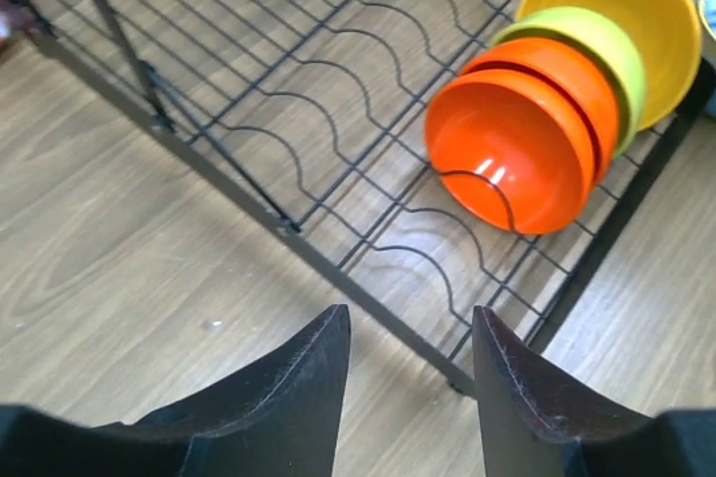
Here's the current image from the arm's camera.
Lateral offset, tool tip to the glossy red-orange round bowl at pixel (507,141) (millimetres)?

right by 55 millimetres

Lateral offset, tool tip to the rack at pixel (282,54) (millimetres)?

left by 106 millimetres

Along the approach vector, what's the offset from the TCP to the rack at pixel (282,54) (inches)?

about 11.2 inches

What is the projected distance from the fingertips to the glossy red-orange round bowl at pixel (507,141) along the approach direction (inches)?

about 7.5 inches

